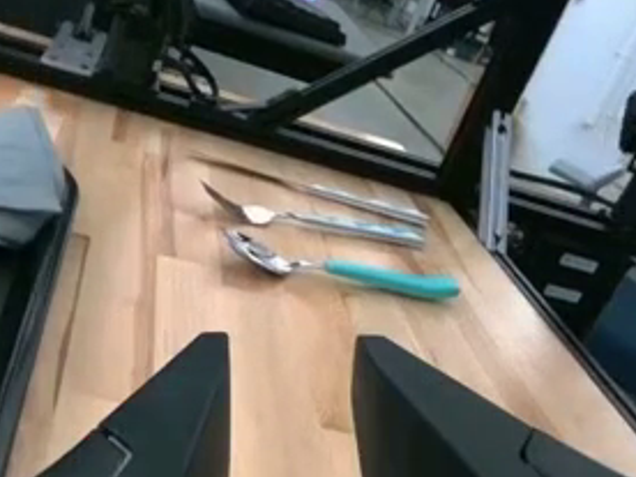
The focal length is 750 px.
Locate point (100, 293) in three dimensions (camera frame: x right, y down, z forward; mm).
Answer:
(-127, 32, 421)

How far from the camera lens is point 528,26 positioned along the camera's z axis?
0.817 metres

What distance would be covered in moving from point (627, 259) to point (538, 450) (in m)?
0.909

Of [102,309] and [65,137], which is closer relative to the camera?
[102,309]

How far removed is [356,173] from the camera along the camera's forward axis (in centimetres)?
81.5

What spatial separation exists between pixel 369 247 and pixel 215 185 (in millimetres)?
141

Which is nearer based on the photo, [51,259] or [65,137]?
[51,259]

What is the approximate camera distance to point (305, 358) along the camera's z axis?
0.443 metres

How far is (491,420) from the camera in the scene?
0.080 meters

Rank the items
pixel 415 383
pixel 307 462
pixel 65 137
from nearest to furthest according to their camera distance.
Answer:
1. pixel 415 383
2. pixel 307 462
3. pixel 65 137

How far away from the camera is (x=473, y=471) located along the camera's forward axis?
6.9cm

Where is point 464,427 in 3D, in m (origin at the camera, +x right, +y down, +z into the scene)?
(0.014, 0.019, 0.078)

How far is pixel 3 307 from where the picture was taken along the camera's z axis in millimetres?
355

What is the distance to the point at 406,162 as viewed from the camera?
2.839ft

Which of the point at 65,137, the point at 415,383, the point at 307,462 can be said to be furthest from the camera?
the point at 65,137

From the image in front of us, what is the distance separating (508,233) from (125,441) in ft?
2.467

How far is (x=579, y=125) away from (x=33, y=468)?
161.68 inches

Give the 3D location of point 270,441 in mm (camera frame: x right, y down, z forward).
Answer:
(-24, 99, 363)

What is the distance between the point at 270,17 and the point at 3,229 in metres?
0.801

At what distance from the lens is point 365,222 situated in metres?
0.694

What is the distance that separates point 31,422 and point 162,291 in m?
0.159

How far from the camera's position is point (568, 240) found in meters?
0.896

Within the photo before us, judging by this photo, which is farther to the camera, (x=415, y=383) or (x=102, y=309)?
(x=102, y=309)
